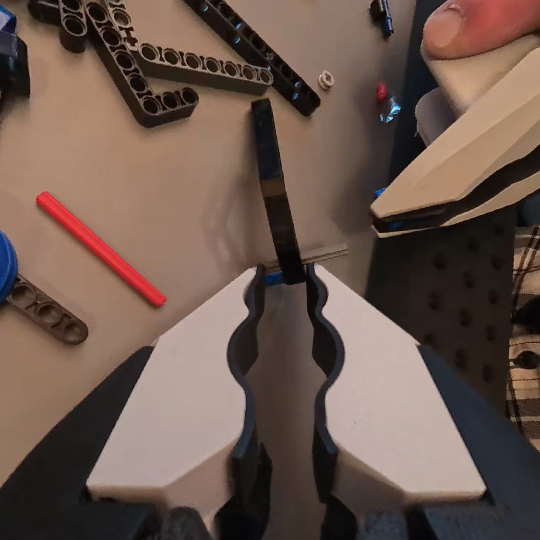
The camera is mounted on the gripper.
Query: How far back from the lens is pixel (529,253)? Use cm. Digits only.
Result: 28.4
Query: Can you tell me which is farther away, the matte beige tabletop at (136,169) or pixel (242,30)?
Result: pixel (242,30)
